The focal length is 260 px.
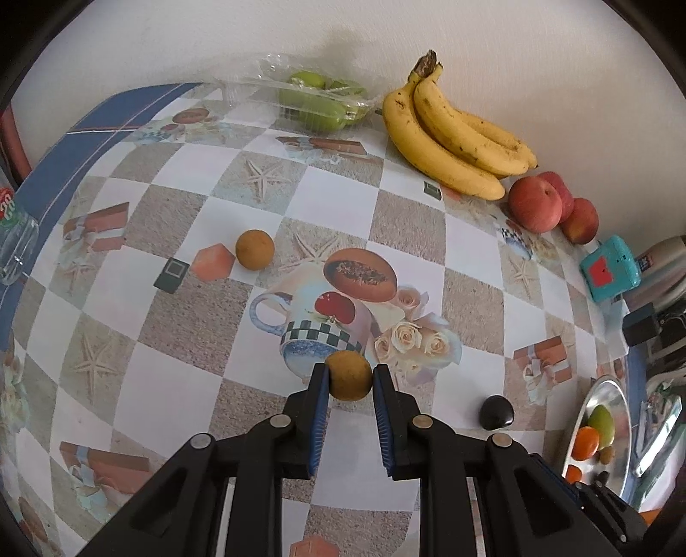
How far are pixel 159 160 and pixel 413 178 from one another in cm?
25.5

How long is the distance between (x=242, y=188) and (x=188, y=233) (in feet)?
0.18

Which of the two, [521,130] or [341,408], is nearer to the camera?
[341,408]

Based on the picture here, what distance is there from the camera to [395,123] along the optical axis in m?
0.22

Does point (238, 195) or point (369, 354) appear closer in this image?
point (369, 354)

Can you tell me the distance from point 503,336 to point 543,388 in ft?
0.24

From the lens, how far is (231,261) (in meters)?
0.16

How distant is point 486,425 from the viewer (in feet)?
0.49

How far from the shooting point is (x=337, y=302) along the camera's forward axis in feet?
0.56

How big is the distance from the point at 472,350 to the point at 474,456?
0.416ft

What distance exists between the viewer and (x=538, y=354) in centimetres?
19.6

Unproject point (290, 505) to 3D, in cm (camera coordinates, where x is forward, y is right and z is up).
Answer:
(11.4, -3.3, -11.6)

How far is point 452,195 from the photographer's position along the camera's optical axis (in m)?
0.25

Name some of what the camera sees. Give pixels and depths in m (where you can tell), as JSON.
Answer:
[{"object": "glass", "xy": [13, 240]}, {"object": "small round brown fruit", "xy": [348, 376], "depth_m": 0.118}]

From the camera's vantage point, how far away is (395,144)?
0.24 metres

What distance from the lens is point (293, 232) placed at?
0.18 metres

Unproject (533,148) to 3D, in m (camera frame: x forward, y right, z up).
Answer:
(0.279, 0.287, 0.238)

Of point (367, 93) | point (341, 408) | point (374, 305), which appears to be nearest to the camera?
point (341, 408)
